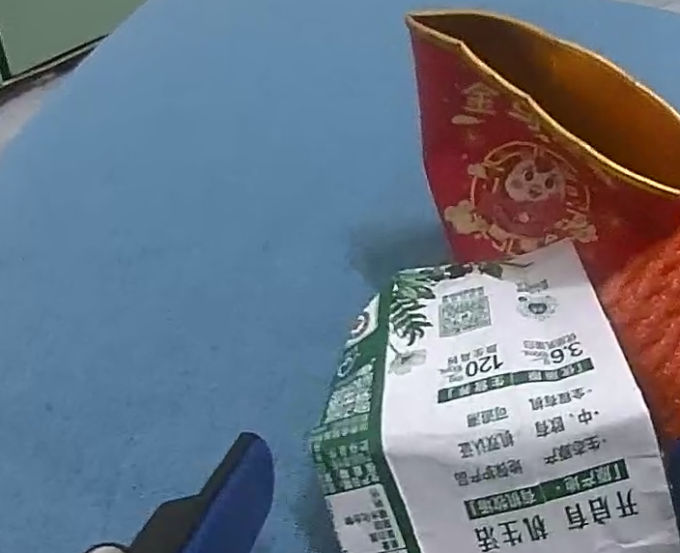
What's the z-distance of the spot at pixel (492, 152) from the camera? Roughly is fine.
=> approximately 6in
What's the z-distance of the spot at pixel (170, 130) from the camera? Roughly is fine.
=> approximately 10in
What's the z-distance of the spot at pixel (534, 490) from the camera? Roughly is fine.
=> approximately 4in
